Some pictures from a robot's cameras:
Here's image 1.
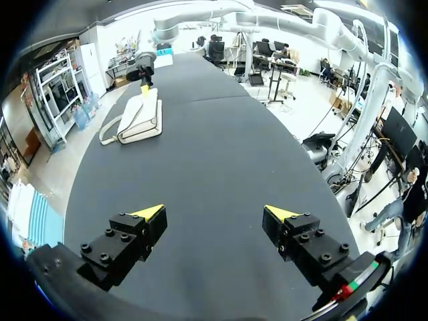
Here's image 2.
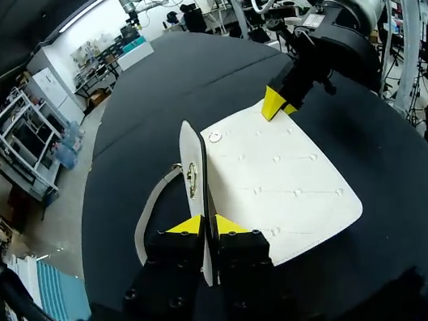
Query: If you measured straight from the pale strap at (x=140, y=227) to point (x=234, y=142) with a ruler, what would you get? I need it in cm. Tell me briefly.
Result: Around 19.3 cm.
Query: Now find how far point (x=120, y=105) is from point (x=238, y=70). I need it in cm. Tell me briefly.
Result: Somewhere around 49.2 cm.
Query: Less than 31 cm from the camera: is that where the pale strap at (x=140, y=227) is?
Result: yep
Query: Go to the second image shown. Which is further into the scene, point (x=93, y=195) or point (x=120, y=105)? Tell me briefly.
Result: It's point (x=120, y=105).
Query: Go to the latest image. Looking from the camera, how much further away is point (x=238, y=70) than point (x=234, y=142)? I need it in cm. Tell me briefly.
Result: Point (x=238, y=70) sits 21.8 cm further back.
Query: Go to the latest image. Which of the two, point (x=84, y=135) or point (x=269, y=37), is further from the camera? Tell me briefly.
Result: I think point (x=84, y=135).
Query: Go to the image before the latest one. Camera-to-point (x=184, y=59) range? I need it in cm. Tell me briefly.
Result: Maybe 146.4 cm.
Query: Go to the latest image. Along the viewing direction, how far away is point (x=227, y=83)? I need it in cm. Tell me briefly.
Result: Its depth is about 39.4 cm.
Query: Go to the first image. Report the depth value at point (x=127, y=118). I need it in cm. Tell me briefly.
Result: 35.7 cm from the camera.
